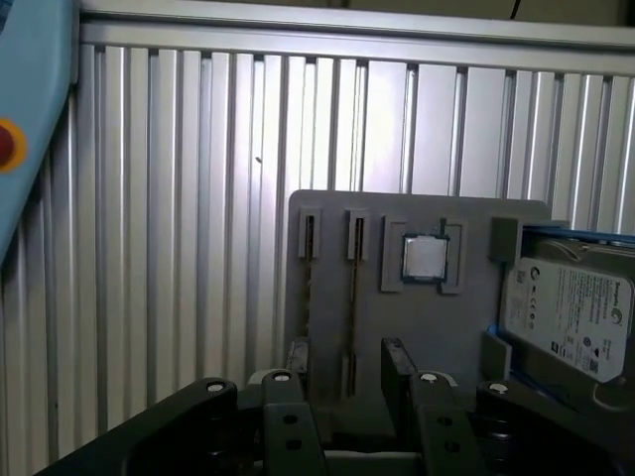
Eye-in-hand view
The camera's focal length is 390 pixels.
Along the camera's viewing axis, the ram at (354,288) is 30 cm out.
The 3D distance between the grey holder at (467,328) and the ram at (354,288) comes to 10 cm.
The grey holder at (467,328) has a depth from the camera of 31 cm.
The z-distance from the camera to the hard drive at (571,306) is 23 cm.
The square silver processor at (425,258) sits 30 cm from the camera.
